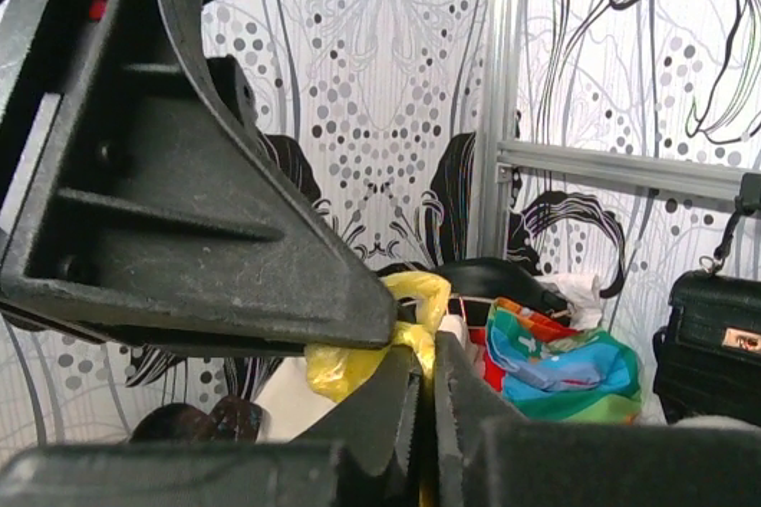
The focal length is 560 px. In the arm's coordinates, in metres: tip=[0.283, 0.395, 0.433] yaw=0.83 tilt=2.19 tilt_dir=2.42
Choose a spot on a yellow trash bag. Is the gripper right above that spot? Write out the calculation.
Yellow trash bag: pixel (338, 371)
Spot straight below the gripper: (424, 340)
Error right in the image ≈ -0.020 m
Error up in the image ≈ -0.015 m
Image right, in the arm's axes = (cos(yaw), sin(yaw)) = (cos(0.83), sin(0.83)) = (0.675, 0.738)
Image up, in the arm's axes = (-sin(yaw), cos(yaw)) = (-0.738, 0.675)
Move = error right × image right + error up × image up = -0.020 × (0.675, 0.738) + (-0.015) × (-0.738, 0.675) = (-0.002, -0.025) m
Goal = tip + move = (0.283, 0.395) + (-0.002, -0.025) = (0.281, 0.370) m
Length of the move = √((-0.002)² + (-0.025)²) = 0.025 m
Lined up (within 0.02 m)? 0.025 ≥ 0.02, so no
